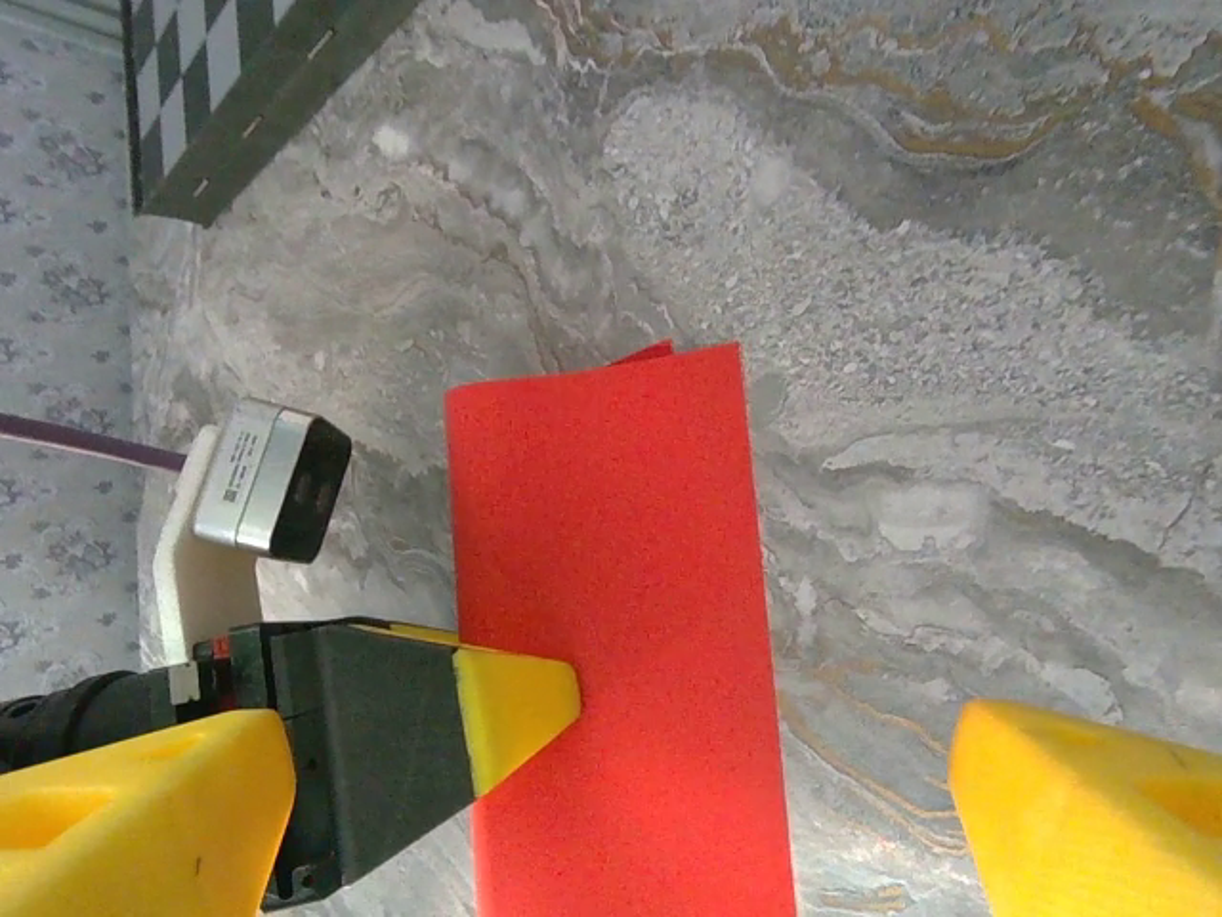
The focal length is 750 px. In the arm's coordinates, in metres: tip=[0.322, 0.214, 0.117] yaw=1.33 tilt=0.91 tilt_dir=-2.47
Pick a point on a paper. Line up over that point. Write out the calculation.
Paper: at (621, 574)
Spot straight below the gripper: (943, 634)
Gap right in the image ≈ -0.090 m
Gap up in the image ≈ 0.010 m
Image right, in the arm's axes = (cos(yaw), sin(yaw)) = (cos(1.33), sin(1.33)) = (0.238, 0.971)
Image up, in the arm's axes = (-sin(yaw), cos(yaw)) = (-0.971, 0.238)
Move = gap right × image right + gap up × image up = -0.090 × (0.238, 0.971) + 0.010 × (-0.971, 0.238) = (-0.031, -0.085) m
New position = tip + move = (0.322, 0.214) + (-0.031, -0.085) = (0.291, 0.129) m
Distance to move = √((-0.031)² + (-0.085)²) = 0.090 m
Already lined up (within 0.02 m)? 0.090 ≥ 0.02, so no
